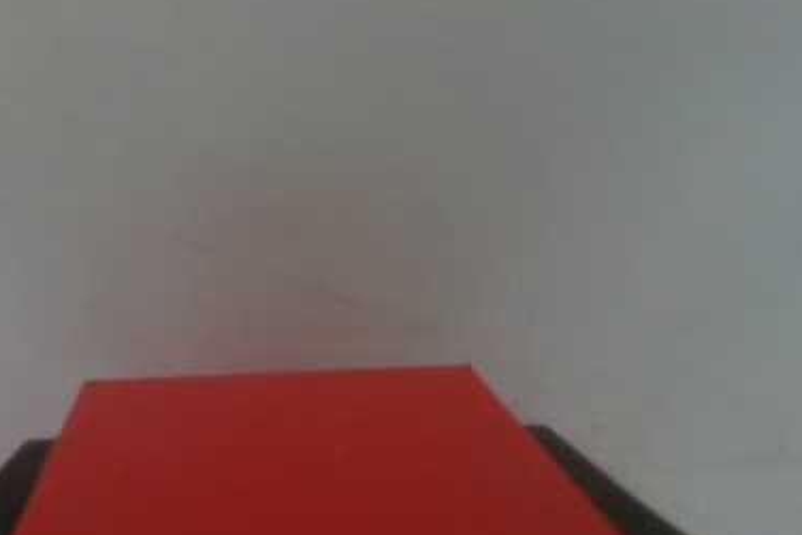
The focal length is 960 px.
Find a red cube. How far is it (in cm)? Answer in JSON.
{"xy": [340, 510], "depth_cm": 8.9}
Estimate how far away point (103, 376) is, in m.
0.142
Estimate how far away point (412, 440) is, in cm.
10.6
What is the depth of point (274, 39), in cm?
14.0
